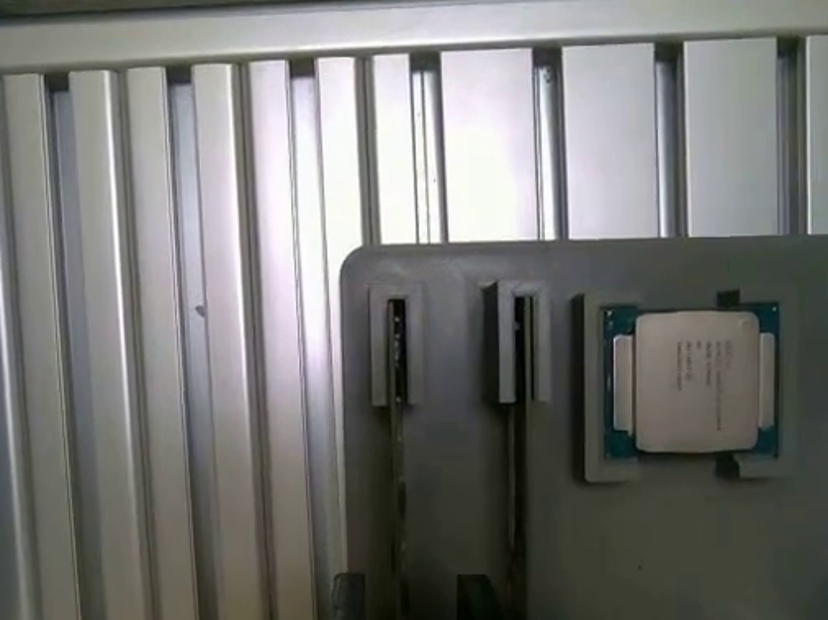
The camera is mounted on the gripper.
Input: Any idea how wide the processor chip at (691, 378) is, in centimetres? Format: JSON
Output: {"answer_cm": 3.8}
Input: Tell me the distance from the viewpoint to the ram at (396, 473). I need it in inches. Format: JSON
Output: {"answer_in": 7.9}
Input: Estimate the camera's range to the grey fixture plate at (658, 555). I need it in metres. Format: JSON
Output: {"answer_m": 0.205}
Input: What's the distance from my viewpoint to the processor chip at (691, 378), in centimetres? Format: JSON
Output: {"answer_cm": 18.9}
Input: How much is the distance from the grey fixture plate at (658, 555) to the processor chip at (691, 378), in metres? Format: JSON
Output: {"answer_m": 0.058}
